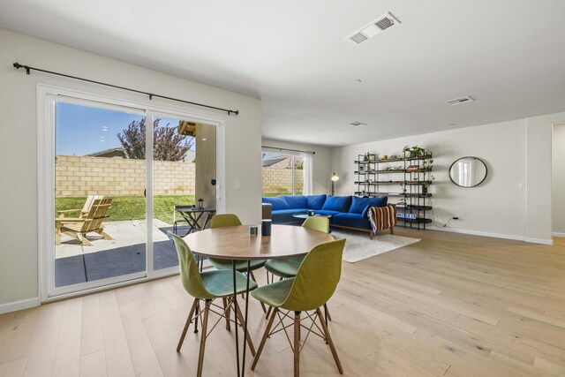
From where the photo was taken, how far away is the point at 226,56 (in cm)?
264

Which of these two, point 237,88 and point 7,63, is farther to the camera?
point 237,88

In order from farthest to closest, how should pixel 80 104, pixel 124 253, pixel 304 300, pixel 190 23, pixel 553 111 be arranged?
1. pixel 553 111
2. pixel 124 253
3. pixel 80 104
4. pixel 190 23
5. pixel 304 300

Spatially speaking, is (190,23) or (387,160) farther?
(387,160)

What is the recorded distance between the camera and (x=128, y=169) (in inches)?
116

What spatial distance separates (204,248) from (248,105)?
2.74 m

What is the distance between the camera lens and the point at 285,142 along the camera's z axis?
7672 millimetres

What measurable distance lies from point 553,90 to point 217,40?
4.60m

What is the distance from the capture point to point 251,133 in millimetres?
3754

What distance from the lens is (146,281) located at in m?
2.92

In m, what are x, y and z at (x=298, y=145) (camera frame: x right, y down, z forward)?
(0.52, -1.38, 8.02)

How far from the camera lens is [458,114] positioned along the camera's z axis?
4.77 metres

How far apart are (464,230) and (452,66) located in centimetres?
451

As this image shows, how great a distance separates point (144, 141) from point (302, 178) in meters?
5.73

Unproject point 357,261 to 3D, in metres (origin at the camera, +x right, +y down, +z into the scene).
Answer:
(1.10, 1.08, 3.71)

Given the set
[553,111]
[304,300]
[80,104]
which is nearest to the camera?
[304,300]

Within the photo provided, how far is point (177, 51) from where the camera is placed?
255cm

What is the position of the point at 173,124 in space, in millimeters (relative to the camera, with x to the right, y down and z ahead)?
(-1397, -826, 3221)

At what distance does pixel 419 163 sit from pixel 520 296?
4.57 metres

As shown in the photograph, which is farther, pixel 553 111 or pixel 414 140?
pixel 414 140

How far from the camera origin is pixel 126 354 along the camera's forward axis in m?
1.68

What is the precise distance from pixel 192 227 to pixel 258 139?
1.61 metres

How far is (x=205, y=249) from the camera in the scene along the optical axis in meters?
1.53
